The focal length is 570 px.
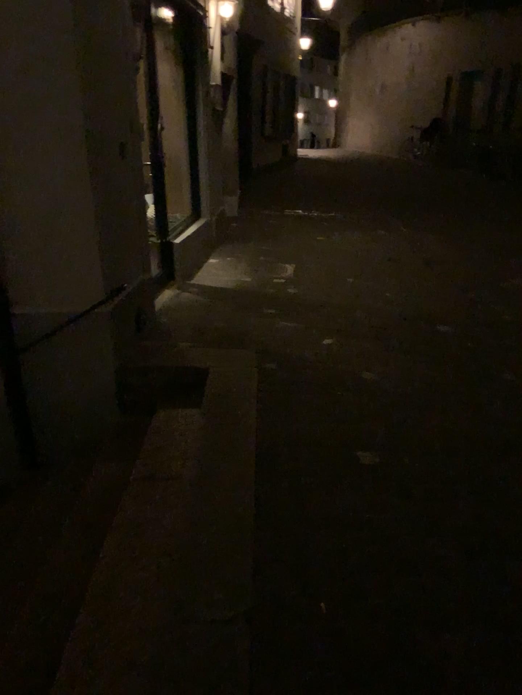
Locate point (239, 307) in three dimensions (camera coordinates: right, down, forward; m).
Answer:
(-0.17, -0.27, 4.67)

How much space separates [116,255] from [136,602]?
222 cm

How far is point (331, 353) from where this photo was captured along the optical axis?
3732mm

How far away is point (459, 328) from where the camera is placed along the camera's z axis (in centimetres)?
423

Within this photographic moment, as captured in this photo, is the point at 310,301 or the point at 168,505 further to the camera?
the point at 310,301

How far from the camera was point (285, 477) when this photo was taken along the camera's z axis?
2.40 meters

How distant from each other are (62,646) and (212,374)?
1764mm

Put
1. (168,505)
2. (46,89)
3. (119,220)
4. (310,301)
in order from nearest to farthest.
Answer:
(168,505)
(46,89)
(119,220)
(310,301)

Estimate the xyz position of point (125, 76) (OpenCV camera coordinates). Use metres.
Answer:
(-0.85, -1.66, 3.61)

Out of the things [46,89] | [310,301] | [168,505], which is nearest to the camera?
[168,505]

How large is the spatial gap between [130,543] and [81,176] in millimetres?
1945

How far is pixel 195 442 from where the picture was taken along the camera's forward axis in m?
2.86

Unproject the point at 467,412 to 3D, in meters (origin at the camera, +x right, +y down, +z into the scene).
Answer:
(1.09, 0.38, 3.01)

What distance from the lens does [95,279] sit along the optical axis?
3.34 meters

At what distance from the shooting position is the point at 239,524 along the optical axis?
2119mm

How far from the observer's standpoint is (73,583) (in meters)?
2.26

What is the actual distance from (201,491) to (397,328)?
236cm

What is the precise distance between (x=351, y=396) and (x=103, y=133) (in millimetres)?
2044

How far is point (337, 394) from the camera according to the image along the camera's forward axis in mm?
3162

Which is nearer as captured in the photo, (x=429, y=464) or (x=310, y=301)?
(x=429, y=464)

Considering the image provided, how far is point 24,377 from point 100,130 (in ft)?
5.07

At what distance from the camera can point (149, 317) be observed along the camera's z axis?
4.26 meters
